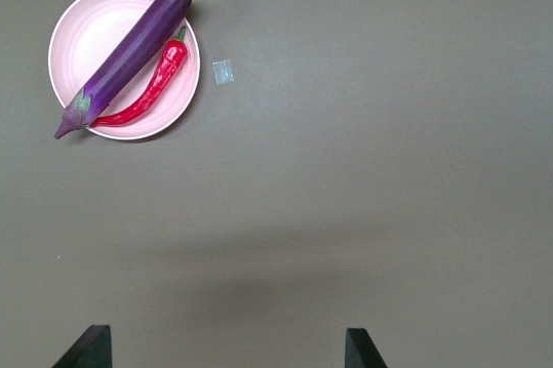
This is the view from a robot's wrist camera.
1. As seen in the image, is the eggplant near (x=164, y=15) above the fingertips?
yes
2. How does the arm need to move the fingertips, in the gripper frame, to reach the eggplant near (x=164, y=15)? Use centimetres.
left 10, up 24, forward 34
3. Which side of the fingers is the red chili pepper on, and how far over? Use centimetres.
left 9
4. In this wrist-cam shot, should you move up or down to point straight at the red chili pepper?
up
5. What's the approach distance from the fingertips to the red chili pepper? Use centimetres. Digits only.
37
